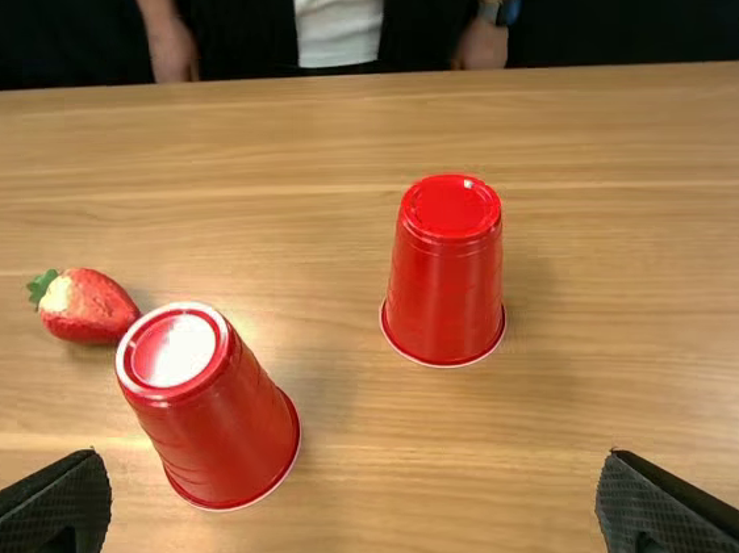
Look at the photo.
From the viewpoint, the spot at pixel <121, 455> is farther than the spot at pixel <488, 540> by approximately 48 millimetres.
The spot at pixel <606, 375> lies at roughly 362 millimetres from the camera.
Checking the spot at pixel <717, 172> against the spot at pixel <113, 405>, the one with less depth is the spot at pixel <113, 405>.
The range from the camera to the spot at pixel <684, 265> is 423 millimetres.
Seen from the camera, the spot at pixel <564, 435> lies at a depth of 335 millimetres.
The 3D distance between the spot at pixel <717, 172> and the spot at pixel <606, 375> comes to 270 millimetres.
